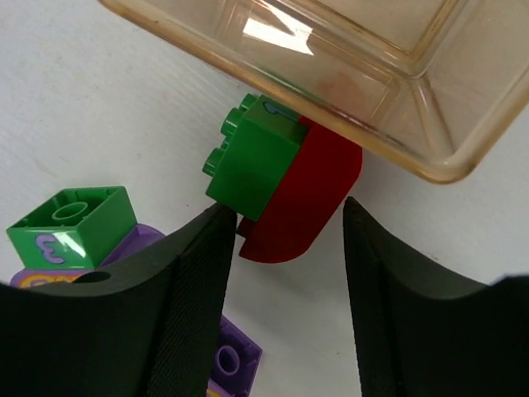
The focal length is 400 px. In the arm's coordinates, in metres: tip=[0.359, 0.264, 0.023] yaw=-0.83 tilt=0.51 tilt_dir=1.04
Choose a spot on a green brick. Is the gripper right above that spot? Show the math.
Green brick: at (70, 232)
Spot straight below the gripper: (288, 206)
Gap right in the image ~ -0.078 m
Gap up in the image ~ -0.008 m
Image right, in the arm's axes = (cos(yaw), sin(yaw)) = (cos(-0.83), sin(-0.83)) = (0.675, -0.738)
Image up, in the arm's axes = (-sin(yaw), cos(yaw)) = (0.738, 0.675)
Move = gap right * image right + gap up * image up = -0.078 * (0.675, -0.738) + (-0.008) * (0.738, 0.675) = (-0.059, 0.052) m
Goal = tip + move = (0.359, 0.264) + (-0.059, 0.052) = (0.300, 0.316) m
Distance to move = sqrt((-0.059)**2 + 0.052**2) = 0.079 m
Lined up (within 0.02 m)? 0.079 >= 0.02, so no
